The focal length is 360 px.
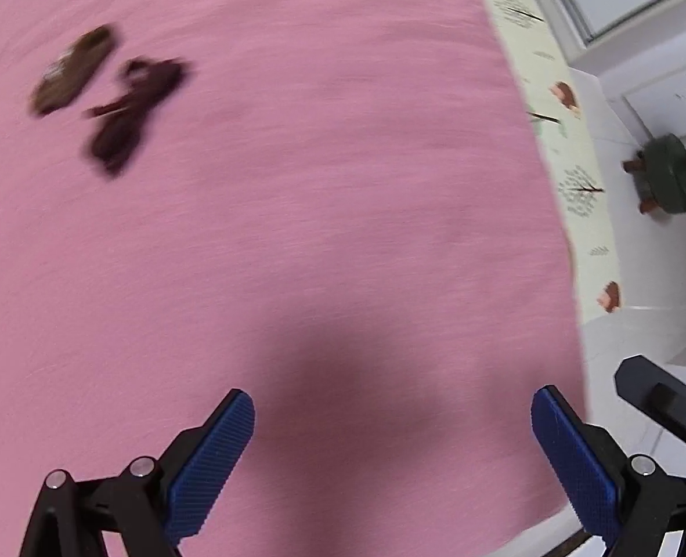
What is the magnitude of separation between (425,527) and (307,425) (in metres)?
0.140

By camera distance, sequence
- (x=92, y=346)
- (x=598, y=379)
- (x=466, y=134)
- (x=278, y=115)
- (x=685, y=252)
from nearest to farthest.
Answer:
(x=92, y=346)
(x=278, y=115)
(x=466, y=134)
(x=598, y=379)
(x=685, y=252)

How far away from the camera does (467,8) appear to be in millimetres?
297

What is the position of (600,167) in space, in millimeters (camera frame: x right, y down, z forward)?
(900, -415, 994)

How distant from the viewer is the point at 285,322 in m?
0.235

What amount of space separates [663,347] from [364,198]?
1.625 metres

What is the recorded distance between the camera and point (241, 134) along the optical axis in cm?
23.5

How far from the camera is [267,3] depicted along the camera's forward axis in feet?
0.796

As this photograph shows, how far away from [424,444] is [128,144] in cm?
31.4

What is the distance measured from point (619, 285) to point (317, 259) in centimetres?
122.5

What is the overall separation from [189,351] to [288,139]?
160 millimetres

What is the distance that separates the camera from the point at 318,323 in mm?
240

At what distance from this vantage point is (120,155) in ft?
0.696

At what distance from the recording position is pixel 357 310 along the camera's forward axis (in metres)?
0.246

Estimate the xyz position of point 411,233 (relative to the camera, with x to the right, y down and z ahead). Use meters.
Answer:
(0.050, -0.033, 0.259)

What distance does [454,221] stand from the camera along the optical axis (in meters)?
0.270

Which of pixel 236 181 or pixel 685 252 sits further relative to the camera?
pixel 685 252

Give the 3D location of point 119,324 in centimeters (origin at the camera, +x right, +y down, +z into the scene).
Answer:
(-15.3, 2.8, 20.9)

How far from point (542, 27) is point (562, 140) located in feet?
1.730

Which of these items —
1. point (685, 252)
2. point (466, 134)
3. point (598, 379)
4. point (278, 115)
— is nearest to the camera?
point (278, 115)

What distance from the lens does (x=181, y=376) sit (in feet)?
0.710

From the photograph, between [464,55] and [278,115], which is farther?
[464,55]
